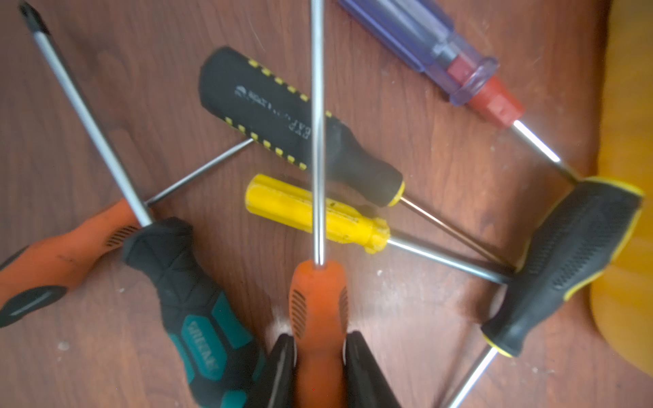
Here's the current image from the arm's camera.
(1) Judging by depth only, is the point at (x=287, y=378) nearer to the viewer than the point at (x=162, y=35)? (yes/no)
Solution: Yes.
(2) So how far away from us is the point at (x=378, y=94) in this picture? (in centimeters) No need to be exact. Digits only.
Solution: 11
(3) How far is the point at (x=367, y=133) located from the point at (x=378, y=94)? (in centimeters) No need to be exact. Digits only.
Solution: 2
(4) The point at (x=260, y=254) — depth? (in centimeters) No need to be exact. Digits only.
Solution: 12
